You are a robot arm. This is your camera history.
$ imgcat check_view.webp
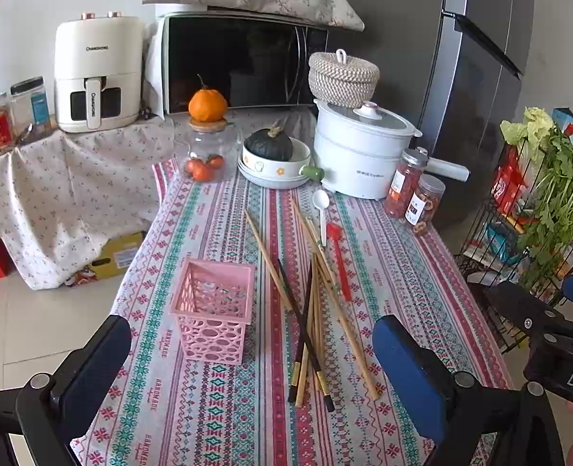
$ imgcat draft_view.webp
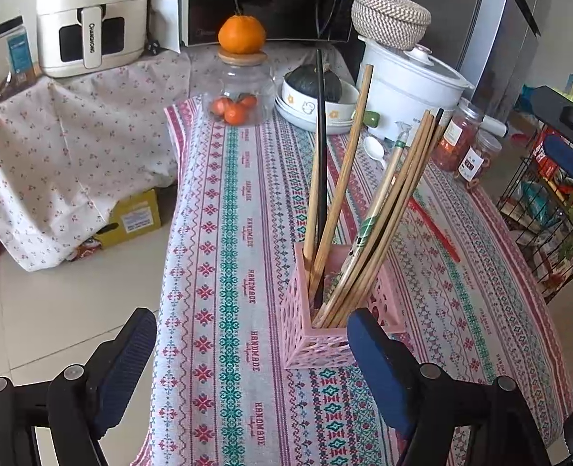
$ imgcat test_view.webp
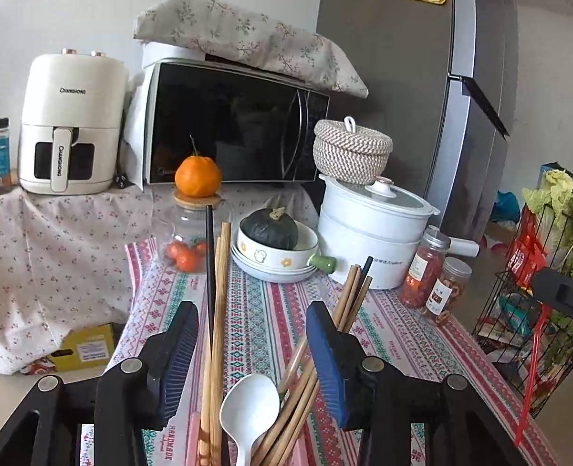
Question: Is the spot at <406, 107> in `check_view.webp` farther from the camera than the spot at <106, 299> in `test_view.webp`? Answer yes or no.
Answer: Yes.

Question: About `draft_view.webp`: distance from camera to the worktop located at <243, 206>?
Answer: Approximately 14.7 inches.

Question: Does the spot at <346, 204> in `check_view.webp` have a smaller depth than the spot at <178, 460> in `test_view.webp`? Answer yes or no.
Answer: No.

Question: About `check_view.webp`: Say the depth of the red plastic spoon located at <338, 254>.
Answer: Approximately 20.0 inches.

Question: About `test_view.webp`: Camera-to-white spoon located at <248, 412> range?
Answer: Approximately 6.1 inches.

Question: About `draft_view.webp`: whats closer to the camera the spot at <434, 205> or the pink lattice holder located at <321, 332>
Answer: The pink lattice holder located at <321, 332>.

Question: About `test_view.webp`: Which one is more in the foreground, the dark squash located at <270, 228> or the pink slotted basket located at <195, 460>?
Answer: The pink slotted basket.

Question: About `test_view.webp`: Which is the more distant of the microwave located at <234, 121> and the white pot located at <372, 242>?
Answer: The microwave.

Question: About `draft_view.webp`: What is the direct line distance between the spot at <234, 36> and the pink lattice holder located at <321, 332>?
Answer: Approximately 17.8 inches.

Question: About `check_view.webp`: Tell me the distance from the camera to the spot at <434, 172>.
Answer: Approximately 26.8 inches.

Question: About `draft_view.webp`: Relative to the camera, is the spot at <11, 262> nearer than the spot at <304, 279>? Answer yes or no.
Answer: No.

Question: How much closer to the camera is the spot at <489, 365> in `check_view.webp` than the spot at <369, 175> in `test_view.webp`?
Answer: 9.3 inches.

